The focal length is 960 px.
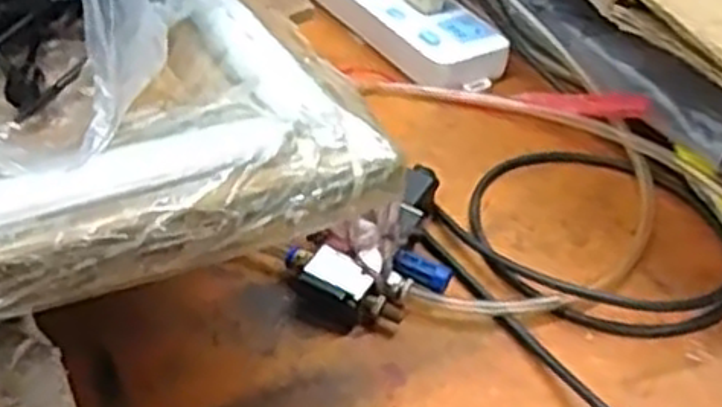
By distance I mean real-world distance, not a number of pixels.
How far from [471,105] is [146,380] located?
31.9 centimetres

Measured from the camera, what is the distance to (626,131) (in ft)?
2.035

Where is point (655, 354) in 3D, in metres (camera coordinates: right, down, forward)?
(0.153, 0.078, 0.498)

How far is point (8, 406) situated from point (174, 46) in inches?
6.82

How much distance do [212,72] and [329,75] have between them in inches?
2.06

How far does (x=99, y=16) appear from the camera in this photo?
322mm

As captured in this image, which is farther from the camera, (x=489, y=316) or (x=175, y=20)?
(x=489, y=316)

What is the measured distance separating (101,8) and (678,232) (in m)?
0.391

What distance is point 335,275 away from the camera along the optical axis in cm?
49.2

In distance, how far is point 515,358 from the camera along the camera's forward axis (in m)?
0.489

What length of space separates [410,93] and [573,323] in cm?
21.9

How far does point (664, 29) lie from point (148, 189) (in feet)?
1.060

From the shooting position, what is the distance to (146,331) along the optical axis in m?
0.478

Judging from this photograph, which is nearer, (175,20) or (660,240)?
(175,20)

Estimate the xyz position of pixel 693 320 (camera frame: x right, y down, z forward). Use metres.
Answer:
(0.180, 0.063, 0.518)

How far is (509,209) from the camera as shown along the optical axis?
0.587 m

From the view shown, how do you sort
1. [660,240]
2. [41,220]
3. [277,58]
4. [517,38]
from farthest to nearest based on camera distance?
1. [517,38]
2. [660,240]
3. [277,58]
4. [41,220]

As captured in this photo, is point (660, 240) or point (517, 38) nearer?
point (660, 240)

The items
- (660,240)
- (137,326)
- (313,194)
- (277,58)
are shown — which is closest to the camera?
(313,194)

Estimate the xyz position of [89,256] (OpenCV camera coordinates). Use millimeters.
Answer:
(-97, 19, 340)

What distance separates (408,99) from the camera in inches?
26.02

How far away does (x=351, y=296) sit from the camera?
1.593 ft

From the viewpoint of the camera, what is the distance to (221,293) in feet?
1.672
